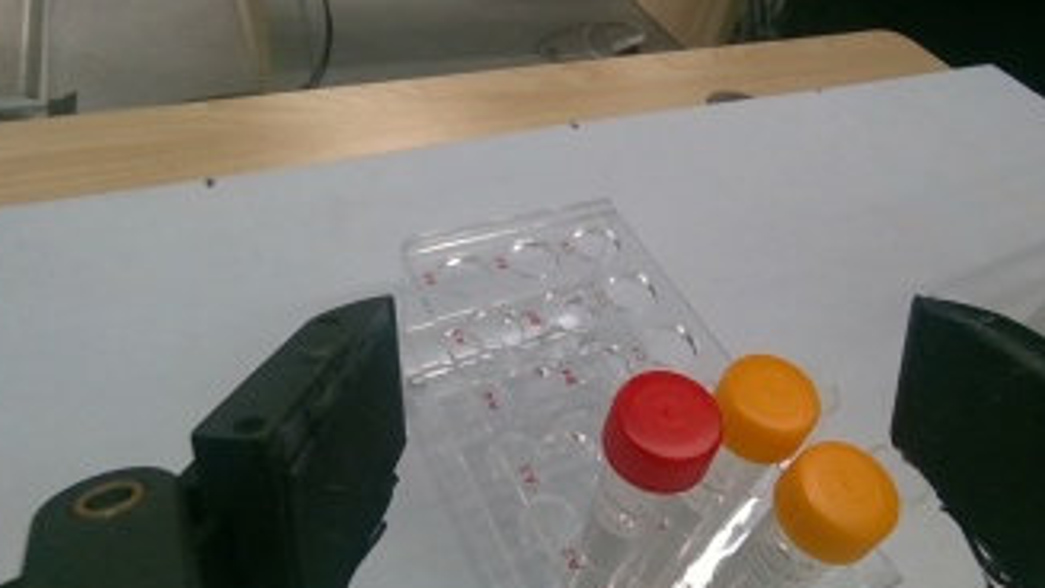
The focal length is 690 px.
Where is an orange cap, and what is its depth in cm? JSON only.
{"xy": [765, 394], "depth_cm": 13.8}
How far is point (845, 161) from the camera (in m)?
0.436
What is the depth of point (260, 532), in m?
0.066
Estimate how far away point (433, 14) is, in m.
1.927
